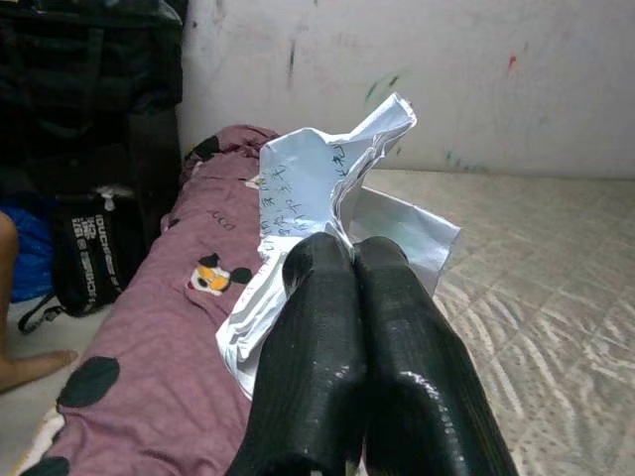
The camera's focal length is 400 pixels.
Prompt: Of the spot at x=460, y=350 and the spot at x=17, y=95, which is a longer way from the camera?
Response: spot at x=17, y=95

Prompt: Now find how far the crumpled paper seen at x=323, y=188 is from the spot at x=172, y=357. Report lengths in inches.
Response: 20.9

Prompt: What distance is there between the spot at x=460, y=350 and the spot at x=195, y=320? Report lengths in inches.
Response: 25.0

